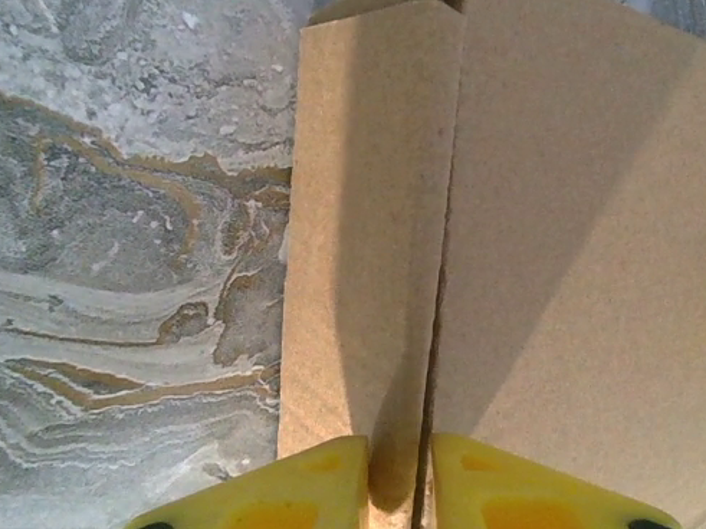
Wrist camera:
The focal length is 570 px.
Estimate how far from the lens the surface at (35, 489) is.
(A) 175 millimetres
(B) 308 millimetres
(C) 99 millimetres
(C)

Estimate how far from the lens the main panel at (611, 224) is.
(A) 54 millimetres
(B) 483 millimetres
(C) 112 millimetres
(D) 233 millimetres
(C)

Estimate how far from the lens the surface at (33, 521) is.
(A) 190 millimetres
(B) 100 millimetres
(B)

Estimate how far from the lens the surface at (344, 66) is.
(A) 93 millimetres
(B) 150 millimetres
(A)

